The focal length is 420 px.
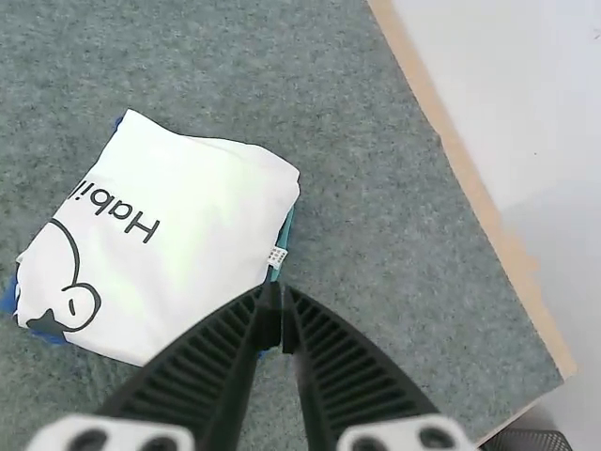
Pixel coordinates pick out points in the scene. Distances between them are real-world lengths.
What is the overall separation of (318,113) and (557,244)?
0.958ft

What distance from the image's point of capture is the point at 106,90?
1.227 ft

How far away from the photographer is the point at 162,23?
0.418 m

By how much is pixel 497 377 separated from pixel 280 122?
33.5cm

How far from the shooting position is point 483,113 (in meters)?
0.487

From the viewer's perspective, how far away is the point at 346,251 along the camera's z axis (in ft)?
1.338

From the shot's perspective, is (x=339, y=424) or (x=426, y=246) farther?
(x=426, y=246)

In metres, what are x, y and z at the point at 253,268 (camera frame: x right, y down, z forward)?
(-0.037, 0.028, 0.278)

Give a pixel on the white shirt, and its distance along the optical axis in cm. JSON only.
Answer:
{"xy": [177, 244], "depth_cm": 28.0}

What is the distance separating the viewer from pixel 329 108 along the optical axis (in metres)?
0.460

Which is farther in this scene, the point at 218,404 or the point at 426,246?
the point at 426,246

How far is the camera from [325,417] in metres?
0.083

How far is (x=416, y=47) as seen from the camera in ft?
1.771

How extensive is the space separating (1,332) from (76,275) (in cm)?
8.9

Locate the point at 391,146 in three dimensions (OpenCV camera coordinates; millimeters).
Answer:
(91, -89, 474)

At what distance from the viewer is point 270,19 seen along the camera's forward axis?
472 mm

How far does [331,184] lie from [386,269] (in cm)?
10.1

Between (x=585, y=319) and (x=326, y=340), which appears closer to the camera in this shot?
(x=326, y=340)
